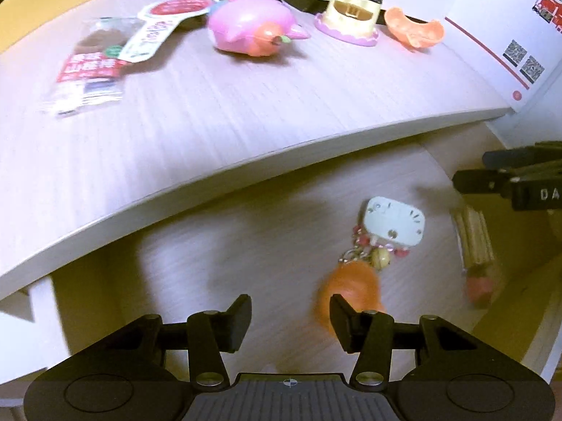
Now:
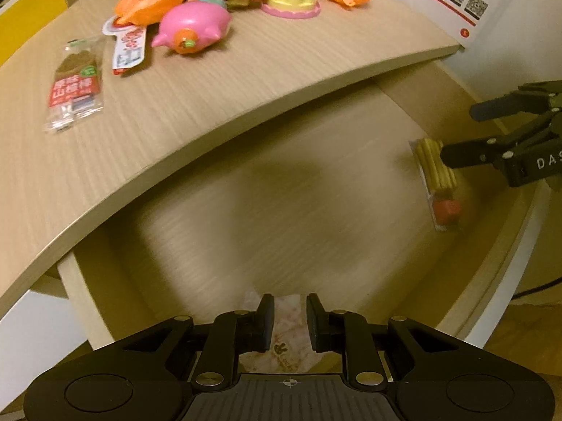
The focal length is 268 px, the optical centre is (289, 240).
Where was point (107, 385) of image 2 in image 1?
on the gripper
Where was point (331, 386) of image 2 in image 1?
on the gripper
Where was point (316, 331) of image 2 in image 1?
on the gripper
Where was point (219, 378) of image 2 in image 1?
on the gripper
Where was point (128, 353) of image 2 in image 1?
on the gripper
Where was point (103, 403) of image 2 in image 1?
on the gripper
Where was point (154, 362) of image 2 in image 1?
on the gripper
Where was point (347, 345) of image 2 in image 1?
on the gripper
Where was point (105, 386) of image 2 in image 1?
on the gripper
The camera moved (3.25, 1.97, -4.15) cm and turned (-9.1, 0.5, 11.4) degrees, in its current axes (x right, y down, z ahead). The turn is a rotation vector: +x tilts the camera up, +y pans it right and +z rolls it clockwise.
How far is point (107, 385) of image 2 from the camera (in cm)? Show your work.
Same point in image 1: it moves with the camera, so can't triangulate
Depth ≈ 4.8 cm
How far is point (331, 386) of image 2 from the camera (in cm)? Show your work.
Same point in image 1: it moves with the camera, so can't triangulate
Depth ≈ 5.8 cm
